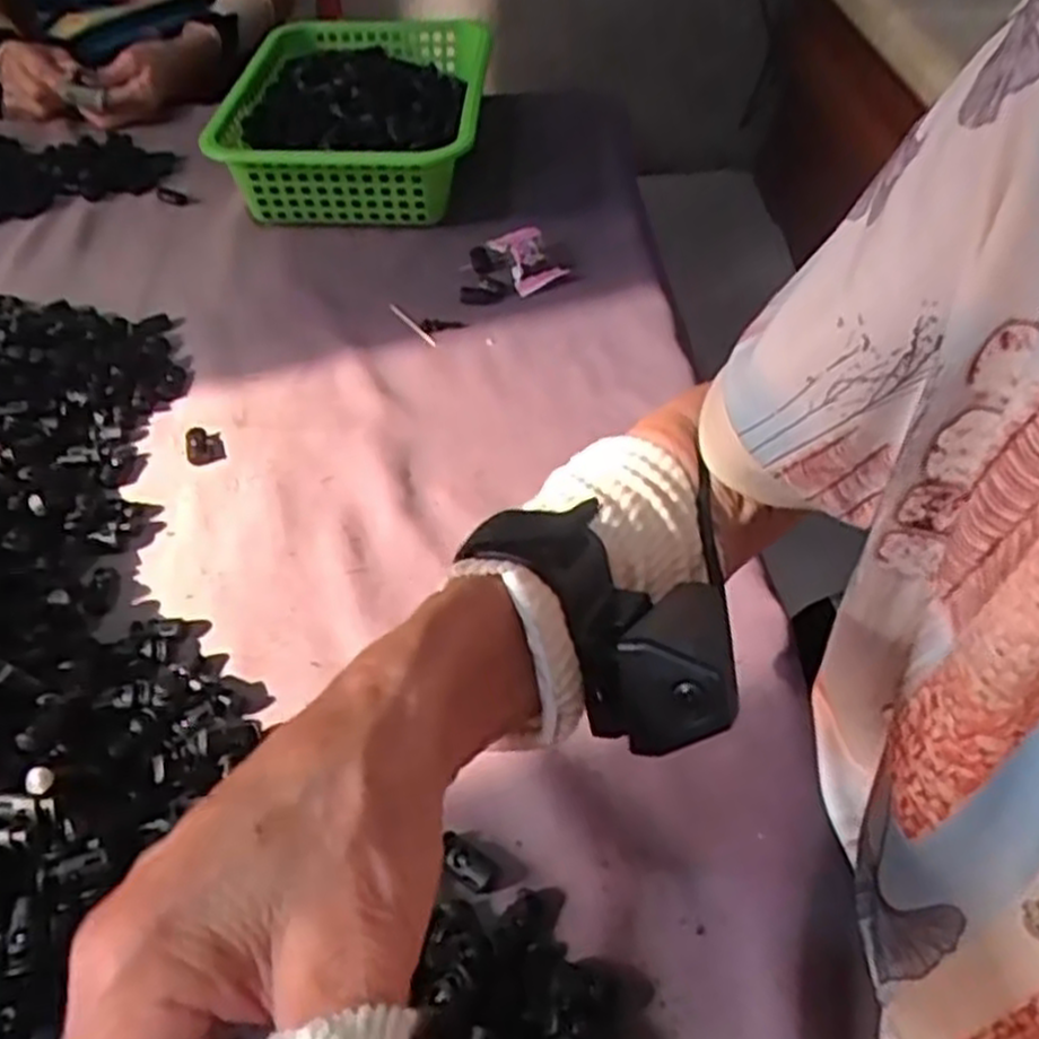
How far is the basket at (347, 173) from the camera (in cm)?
80.9
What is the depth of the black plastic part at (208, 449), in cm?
55.9
